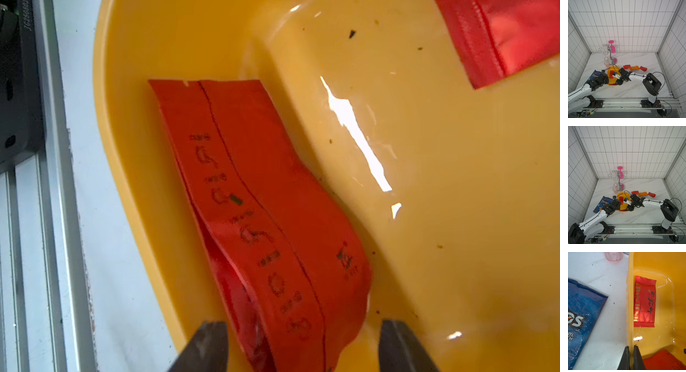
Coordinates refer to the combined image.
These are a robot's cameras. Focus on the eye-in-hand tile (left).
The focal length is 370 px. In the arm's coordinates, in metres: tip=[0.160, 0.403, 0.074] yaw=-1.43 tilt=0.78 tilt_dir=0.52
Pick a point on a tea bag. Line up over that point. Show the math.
Tea bag: at (274, 237)
Spot straight below the gripper: (333, 323)
Error right in the image ~ -0.017 m
Error up in the image ~ 0.025 m
Image right, in the arm's axes = (cos(yaw), sin(yaw)) = (cos(-1.43), sin(-1.43)) = (0.140, -0.990)
Image up, in the arm's axes = (-sin(yaw), cos(yaw)) = (0.990, 0.140)
Move = error right * image right + error up * image up = -0.017 * (0.140, -0.990) + 0.025 * (0.990, 0.140) = (0.022, 0.020) m
Target = tip + move = (0.160, 0.403) + (0.022, 0.020) = (0.182, 0.423) m
Distance to move = sqrt(0.022**2 + 0.020**2) = 0.030 m
Already lined up (within 0.02 m)? 0.030 >= 0.02, so no
